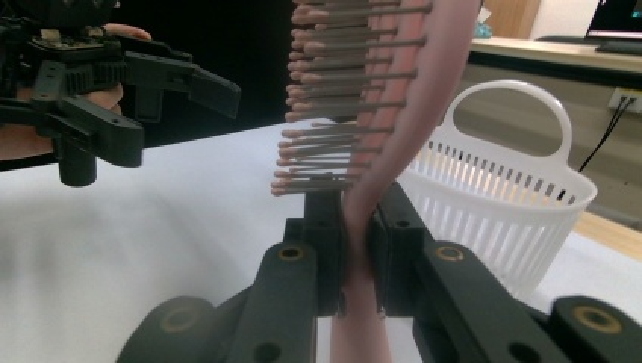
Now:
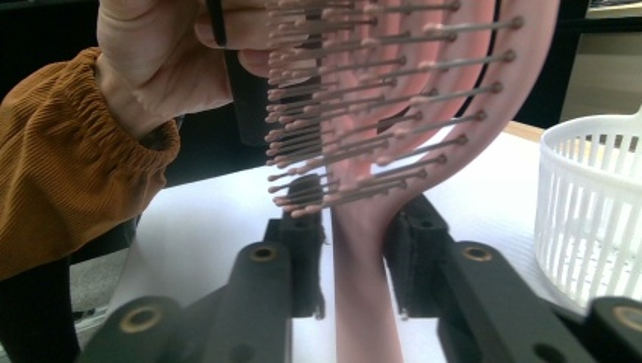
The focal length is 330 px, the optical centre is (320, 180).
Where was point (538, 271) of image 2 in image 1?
hidden
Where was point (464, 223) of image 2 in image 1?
hidden
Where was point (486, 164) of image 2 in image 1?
hidden
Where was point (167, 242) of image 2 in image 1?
out of view
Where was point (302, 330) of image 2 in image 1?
hidden
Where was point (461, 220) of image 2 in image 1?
hidden
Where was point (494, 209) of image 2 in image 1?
hidden
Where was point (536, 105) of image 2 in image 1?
hidden
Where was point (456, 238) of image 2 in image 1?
hidden
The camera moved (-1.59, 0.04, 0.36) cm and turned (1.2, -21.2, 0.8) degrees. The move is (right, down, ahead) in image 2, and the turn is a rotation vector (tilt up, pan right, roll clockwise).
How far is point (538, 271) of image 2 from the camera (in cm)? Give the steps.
Match in image 1: hidden, so can't triangulate
Depth ~ 23.5 cm
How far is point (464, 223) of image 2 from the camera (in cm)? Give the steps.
Match in image 1: hidden, so can't triangulate
Depth ~ 30.0 cm
